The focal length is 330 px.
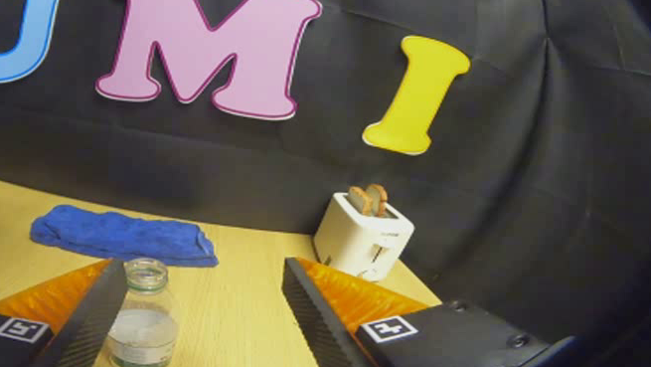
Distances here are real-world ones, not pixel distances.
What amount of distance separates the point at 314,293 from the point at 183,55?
59.6 centimetres

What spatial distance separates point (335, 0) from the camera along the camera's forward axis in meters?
0.597

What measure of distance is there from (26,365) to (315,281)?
0.353ft

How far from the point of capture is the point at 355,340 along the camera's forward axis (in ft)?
0.290

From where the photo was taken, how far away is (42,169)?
1.762ft

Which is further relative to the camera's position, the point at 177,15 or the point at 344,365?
the point at 177,15

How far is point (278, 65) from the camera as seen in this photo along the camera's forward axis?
612 mm

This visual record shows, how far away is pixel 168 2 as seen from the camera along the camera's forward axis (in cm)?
48.9

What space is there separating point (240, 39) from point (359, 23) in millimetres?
263

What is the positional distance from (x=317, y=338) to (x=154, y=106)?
0.630 metres

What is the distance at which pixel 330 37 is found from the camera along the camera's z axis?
2.056ft

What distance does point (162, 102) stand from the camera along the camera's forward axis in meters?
0.580

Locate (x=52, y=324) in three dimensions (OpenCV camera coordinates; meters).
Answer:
(-0.075, 0.052, 0.063)

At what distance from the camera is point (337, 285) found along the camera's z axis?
0.127 metres

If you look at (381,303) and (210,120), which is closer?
(381,303)

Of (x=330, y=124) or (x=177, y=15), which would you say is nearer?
(x=177, y=15)

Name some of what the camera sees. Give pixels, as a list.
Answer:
- water bottle [144,327]

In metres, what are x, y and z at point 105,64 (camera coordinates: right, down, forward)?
(-0.419, -0.282, 0.507)
